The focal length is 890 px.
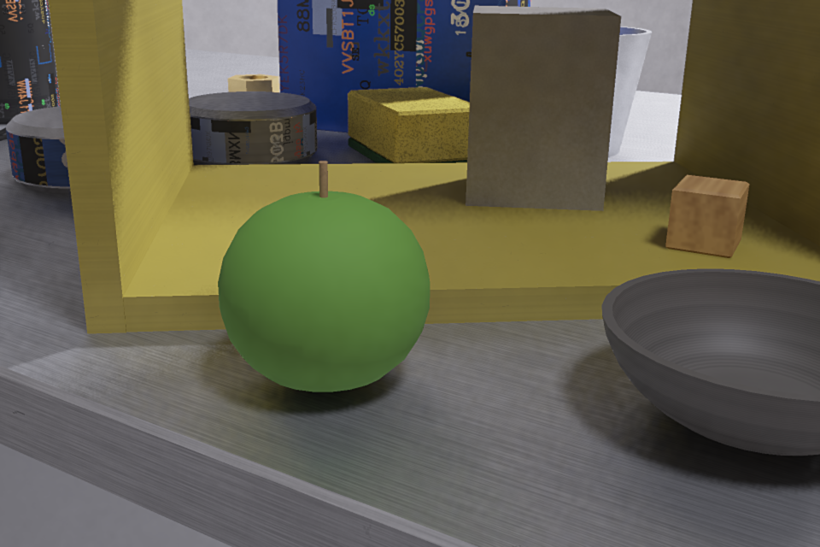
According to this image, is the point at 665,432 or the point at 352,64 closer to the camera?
the point at 665,432

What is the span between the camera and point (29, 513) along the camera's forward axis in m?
1.598

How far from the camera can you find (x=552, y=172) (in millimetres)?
407

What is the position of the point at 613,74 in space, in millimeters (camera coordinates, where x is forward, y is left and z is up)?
(390, -89, 87)

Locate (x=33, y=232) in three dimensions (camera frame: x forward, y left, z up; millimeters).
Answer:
(410, 173, 19)

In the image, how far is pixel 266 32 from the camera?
124.40 inches

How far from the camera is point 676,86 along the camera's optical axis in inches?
148.73

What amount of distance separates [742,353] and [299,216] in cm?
14.6

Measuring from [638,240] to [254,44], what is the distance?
297.5 cm

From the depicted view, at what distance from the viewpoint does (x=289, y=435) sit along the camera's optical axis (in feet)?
0.795

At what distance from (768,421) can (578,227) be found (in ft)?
0.600

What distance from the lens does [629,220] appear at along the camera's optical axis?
39.8 cm

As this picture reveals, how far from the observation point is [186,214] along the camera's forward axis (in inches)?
15.52

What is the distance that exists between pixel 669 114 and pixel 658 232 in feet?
1.274

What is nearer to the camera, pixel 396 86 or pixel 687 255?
pixel 687 255

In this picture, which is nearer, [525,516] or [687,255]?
[525,516]

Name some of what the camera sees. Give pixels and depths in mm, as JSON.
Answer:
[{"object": "can", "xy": [252, 128], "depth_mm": 519}, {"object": "sponge", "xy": [408, 126], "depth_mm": 515}]

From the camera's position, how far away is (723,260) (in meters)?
0.348
